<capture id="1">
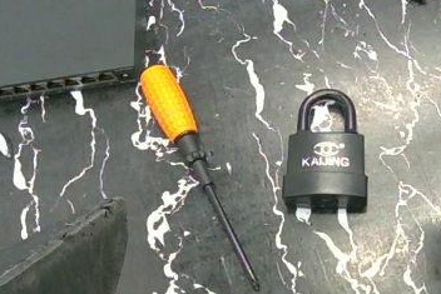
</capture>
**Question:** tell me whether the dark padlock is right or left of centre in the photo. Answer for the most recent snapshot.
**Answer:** right

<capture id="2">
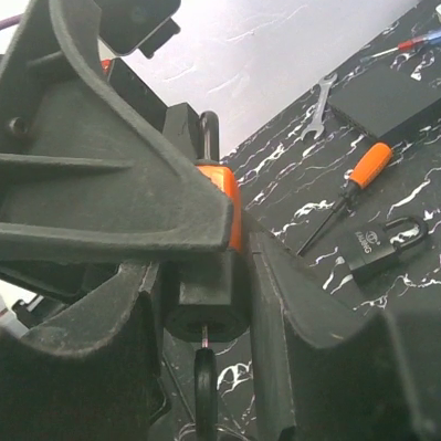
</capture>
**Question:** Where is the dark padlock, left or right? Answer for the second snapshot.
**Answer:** right

